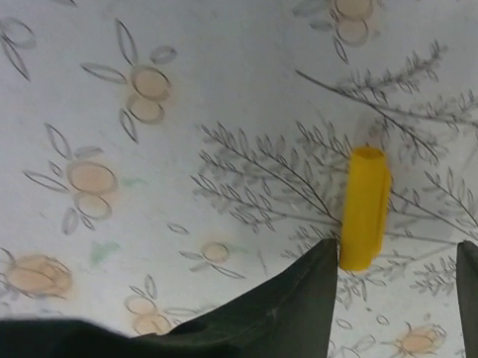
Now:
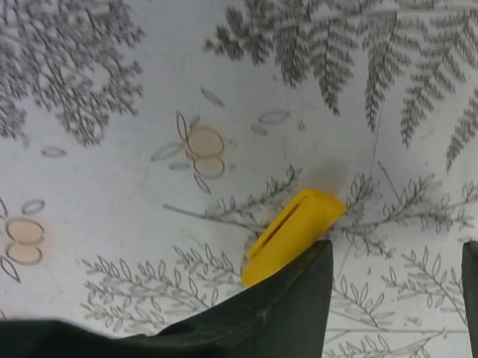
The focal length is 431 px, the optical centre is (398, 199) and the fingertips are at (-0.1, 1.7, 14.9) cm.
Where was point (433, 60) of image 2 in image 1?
out of view
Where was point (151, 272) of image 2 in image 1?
[269, 149]
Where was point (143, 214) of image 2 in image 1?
[273, 78]
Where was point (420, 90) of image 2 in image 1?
out of view
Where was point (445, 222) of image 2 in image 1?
out of view
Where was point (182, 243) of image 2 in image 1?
[306, 119]
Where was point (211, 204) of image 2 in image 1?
[345, 76]
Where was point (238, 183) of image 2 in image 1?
[378, 54]
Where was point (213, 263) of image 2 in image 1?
[333, 146]
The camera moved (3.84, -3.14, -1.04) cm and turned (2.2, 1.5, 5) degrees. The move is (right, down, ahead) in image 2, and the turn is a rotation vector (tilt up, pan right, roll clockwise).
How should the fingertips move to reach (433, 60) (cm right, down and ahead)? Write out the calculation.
Same point in image 1: out of view, so can't triangulate
Estimated depth: about 13.3 cm
Right of the camera = (x - centre x) * depth / focal length = (433 - 398) * 13.3 / 431 = 1.1 cm
Down from the camera = (y - centre y) * depth / focal length = (60 - 199) * 13.3 / 431 = -4.3 cm
From the fingertips = (right, down, depth) - fingertips = (1.1, -4.3, 13.3) - (-0.1, 1.7, 14.9) = (1.2, -6.0, -1.6) cm
Would the fingertips close on that exact spot? no
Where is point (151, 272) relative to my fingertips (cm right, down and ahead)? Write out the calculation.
Same point in image 1: (269, 149)
Lens distortion: small
Corrected for the turn = (269, 149) rotated by (-2.2, -1.5, -5) degrees = (254, 177)
Parallax in x = 254 - 151 = 103 px
Pixels from centre = 254 - 398 = -144 px
Depth = (focal length * move right - pixels from centre * move ahead) / parallax = (431 * 3.84 - (-144) * (-1.04)) / 103 = (1655.04 - 149.76) / 103 = 1505.28 / 103 = 14.6 cm
Right of the camera = (x - centre x) * depth / focal length = (151 - 398) * 14.6 / 431 = -8.4 cm
Down from the camera = (y - centre y) * depth / focal length = (272 - 199) * 14.6 / 431 = 2.5 cm
From the fingertips = (right, down, depth) - fingertips = (-8.4, 2.5, 14.6) - (-0.1, 1.7, 14.9) = (-8.3, 0.8, -0.3) cm
Would the fingertips close on that exact spot? no
